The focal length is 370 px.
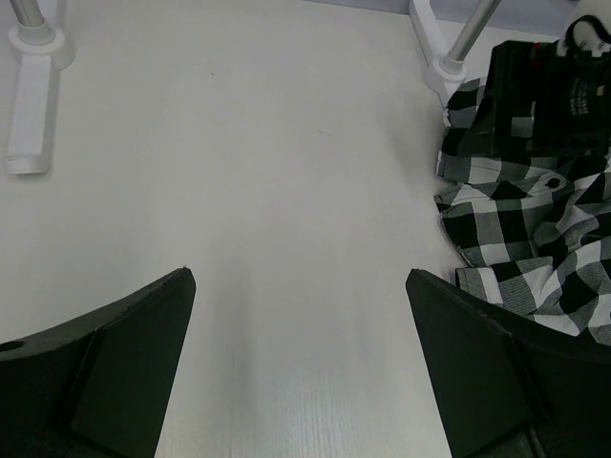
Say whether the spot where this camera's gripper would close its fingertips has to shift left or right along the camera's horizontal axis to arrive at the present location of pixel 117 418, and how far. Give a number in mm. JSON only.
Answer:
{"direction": "left", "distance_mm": 44}

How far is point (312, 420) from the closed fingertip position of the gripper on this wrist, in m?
0.224

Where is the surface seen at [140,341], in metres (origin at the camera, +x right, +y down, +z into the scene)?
(-0.046, 0.030, 0.102)

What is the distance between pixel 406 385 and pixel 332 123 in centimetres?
32.1

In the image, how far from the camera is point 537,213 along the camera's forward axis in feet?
1.513

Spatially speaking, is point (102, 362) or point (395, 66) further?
point (395, 66)

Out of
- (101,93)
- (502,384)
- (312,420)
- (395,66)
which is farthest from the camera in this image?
(395,66)

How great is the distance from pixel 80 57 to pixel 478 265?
21.22 inches

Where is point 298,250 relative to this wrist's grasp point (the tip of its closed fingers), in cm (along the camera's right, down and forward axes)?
(-0.7, 0.0, 24.2)

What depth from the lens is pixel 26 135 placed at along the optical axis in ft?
1.210

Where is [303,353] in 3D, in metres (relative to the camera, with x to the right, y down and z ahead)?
(-0.004, 0.112, 0.345)

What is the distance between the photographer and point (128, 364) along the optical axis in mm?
95

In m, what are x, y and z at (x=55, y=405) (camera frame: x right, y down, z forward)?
(-0.046, 0.032, 0.068)

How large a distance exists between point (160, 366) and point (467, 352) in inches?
3.58

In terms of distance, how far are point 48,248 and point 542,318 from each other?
1.623ft

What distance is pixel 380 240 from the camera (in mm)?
417

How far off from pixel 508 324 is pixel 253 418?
10.91 inches

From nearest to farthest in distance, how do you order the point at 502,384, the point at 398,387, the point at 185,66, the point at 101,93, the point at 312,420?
the point at 502,384 → the point at 312,420 → the point at 398,387 → the point at 101,93 → the point at 185,66

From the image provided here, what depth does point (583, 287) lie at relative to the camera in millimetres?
398

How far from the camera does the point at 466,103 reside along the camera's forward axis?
49.5 cm

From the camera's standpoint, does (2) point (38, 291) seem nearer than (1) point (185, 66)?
Yes

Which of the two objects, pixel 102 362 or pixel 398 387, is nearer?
pixel 102 362

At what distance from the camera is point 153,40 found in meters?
0.489

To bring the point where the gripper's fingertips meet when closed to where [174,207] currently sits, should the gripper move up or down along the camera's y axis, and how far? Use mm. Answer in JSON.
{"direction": "up", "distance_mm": 45}

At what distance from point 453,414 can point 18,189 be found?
42.4cm

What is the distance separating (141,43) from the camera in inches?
18.98

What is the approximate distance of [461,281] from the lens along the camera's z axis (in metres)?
0.390
